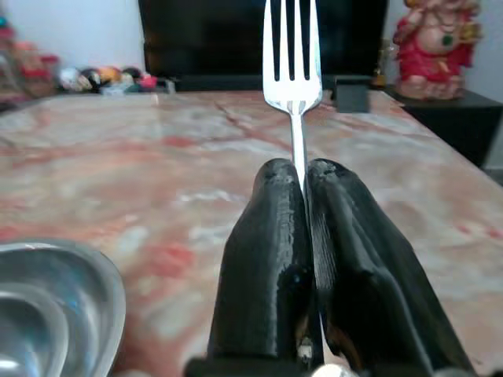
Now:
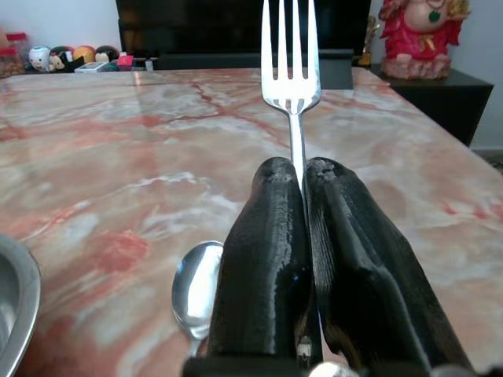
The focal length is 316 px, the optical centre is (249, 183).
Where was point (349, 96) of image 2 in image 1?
[366, 120]
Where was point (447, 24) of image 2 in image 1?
[460, 48]
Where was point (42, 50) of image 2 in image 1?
[73, 72]
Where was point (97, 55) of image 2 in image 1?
[122, 76]
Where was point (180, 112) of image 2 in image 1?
[209, 134]
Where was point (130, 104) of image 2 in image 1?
[162, 125]
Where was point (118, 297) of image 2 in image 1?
[173, 299]
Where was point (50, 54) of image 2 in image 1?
[80, 76]
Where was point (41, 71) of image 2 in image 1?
[71, 91]
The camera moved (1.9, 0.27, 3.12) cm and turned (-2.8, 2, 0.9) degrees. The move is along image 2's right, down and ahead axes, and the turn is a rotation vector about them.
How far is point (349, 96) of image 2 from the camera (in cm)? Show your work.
Same point in image 1: (366, 120)
Lens distortion: small
Corrected for the turn = (366, 120) rotated by (2.8, -2, -0.9) degrees = (354, 103)
Parallax in y = 103 - 96 = 7 px, too small to triangulate
Depth by eye ≈ 51.6 cm
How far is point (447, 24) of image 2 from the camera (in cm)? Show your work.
Same point in image 1: (460, 48)
Lens distortion: small
Corrected for the turn = (460, 48) rotated by (2.8, -2, -0.9) degrees = (447, 29)
Parallax in y = 29 - 24 = 5 px, too small to triangulate
Depth by eye ≈ 120.2 cm
